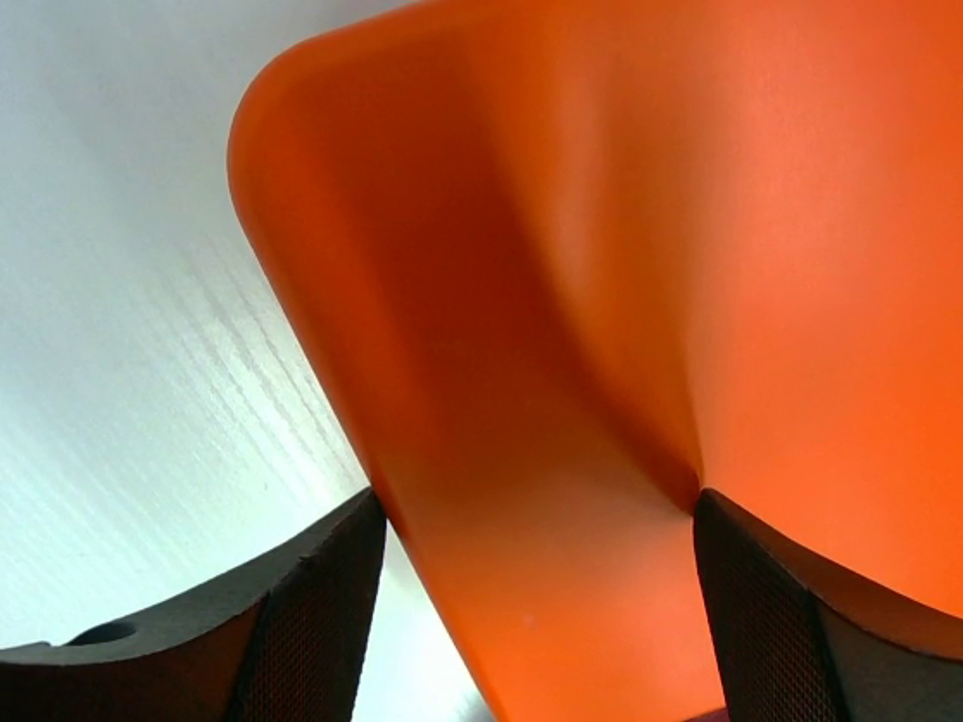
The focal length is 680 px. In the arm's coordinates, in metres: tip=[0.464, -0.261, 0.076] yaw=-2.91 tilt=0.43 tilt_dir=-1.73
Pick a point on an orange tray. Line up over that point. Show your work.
Orange tray: at (611, 258)
Spot straight below the gripper: (538, 501)
Error right in the picture ≈ 0.011 m
Error up in the picture ≈ 0.056 m
Picture right, in the arm's axes = (cos(yaw), sin(yaw)) = (cos(-2.91), sin(-2.91)) = (-0.973, -0.230)
Picture up, in the arm's axes = (-sin(yaw), cos(yaw)) = (0.230, -0.973)
Move = error right × picture right + error up × picture up = 0.011 × (-0.973, -0.230) + 0.056 × (0.230, -0.973) = (0.002, -0.057) m
New position = tip + move = (0.464, -0.261) + (0.002, -0.057) = (0.466, -0.318) m
Distance to move = √(0.002² + (-0.057)²) = 0.057 m
Lined up before moving (within 0.02 m)? 0.057 ≥ 0.02, so no
